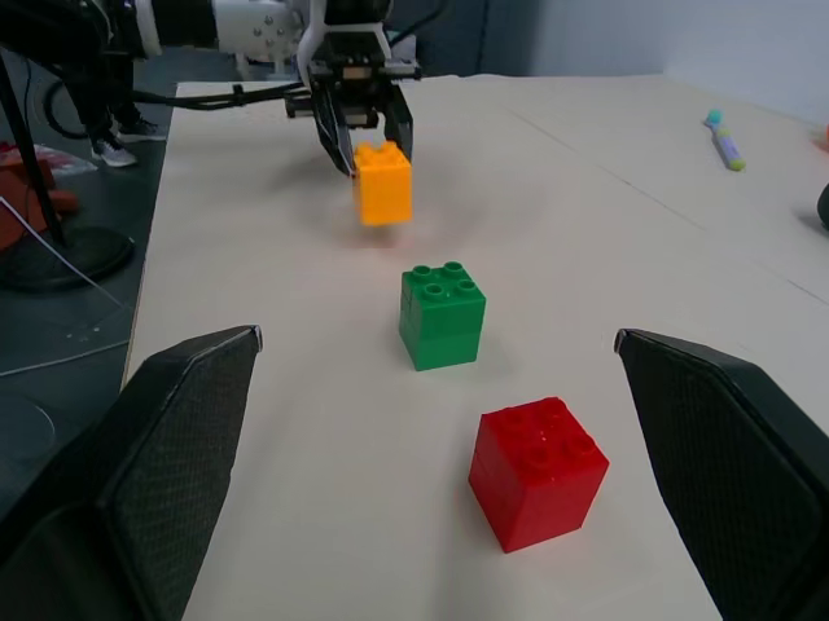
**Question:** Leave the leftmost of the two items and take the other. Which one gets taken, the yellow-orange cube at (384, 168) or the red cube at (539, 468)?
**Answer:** The red cube

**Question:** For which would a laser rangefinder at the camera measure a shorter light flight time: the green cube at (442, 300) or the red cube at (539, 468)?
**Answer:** The red cube

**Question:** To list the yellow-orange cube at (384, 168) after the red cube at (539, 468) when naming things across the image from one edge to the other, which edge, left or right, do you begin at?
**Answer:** Right

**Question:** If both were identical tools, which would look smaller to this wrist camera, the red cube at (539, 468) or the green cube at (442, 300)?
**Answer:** The green cube

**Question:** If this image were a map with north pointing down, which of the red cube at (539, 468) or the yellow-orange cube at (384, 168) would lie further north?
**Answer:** The red cube

